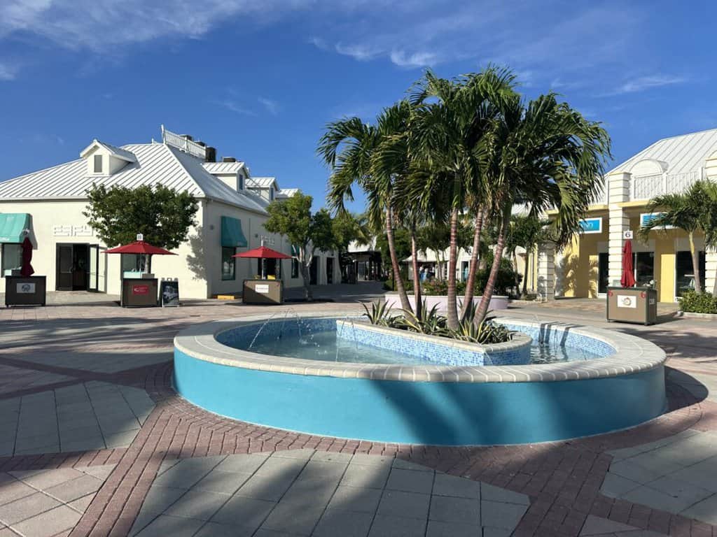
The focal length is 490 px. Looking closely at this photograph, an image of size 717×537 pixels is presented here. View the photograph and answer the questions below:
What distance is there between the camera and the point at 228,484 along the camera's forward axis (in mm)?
3607

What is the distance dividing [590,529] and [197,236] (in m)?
22.5

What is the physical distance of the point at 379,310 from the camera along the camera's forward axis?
33.7 ft

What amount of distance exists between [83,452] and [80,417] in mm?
1104

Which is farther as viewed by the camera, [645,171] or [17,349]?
[645,171]

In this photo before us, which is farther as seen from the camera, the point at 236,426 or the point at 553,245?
the point at 553,245

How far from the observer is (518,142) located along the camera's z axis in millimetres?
7574

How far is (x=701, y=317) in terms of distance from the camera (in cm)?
1627

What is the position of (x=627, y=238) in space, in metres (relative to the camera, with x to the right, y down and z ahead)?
(8.73, -0.96, 15.83)

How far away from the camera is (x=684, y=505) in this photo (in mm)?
3424

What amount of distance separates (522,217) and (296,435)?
798 inches

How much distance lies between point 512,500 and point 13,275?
2004 centimetres

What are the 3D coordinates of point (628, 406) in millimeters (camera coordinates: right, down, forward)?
(2770, 1419, 5012)

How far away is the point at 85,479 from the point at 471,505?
2.87 m

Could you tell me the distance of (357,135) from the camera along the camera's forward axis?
399 inches

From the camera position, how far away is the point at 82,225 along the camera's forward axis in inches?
964

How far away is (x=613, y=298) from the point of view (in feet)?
51.2

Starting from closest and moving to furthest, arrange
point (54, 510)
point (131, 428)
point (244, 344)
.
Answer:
1. point (54, 510)
2. point (131, 428)
3. point (244, 344)

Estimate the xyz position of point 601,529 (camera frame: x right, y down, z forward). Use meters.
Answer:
(1.53, 1.65, 3.08)

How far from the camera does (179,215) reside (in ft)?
66.1

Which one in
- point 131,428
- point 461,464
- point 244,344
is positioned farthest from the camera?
point 244,344

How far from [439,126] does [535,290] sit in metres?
22.3

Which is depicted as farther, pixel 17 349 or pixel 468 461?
pixel 17 349
